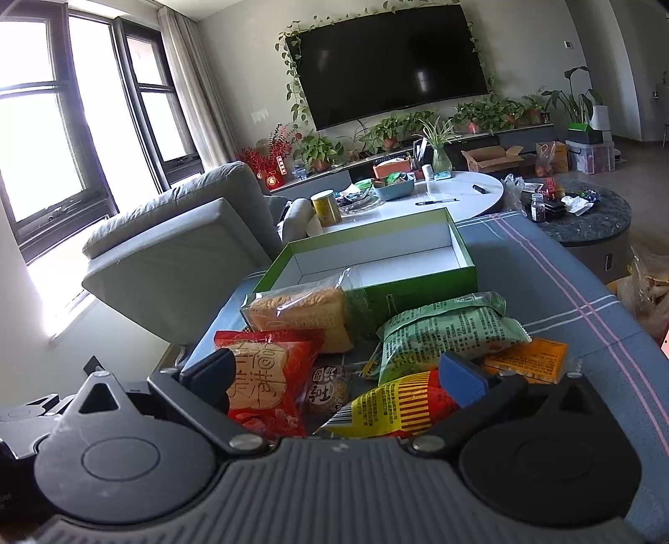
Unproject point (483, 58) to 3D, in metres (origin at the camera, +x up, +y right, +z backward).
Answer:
(1.955, 1.286, -2.024)

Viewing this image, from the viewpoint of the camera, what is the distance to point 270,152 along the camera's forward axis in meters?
2.416

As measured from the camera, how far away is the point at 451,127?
2.319 metres

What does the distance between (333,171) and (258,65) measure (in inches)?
47.41

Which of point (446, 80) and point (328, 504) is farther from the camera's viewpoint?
point (446, 80)

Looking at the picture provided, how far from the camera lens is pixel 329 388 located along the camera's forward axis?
0.267m

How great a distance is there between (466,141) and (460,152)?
110 millimetres

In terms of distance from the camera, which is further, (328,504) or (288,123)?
(288,123)

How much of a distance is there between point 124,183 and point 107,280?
3.550 ft

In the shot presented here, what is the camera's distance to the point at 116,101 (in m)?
1.331

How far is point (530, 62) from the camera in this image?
1.965m

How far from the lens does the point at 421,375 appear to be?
19.6 cm

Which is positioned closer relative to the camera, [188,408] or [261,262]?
[188,408]

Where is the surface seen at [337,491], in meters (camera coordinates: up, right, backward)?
(-0.036, 0.000, -0.043)

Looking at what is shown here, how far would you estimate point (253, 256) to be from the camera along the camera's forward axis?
72.4 centimetres

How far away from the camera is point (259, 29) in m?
1.993

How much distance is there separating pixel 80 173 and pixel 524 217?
172.0 cm

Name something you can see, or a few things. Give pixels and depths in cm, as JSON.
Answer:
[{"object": "box", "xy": [418, 289], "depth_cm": 30.5}, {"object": "small round cookie", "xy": [328, 389], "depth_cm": 26.6}, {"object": "orange packet", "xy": [527, 360], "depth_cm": 20.2}, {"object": "green packet", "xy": [443, 335], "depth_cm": 23.4}, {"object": "dark round side table", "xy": [594, 226], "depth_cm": 69.3}, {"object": "yellow-and-red packet", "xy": [397, 406], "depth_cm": 18.3}]
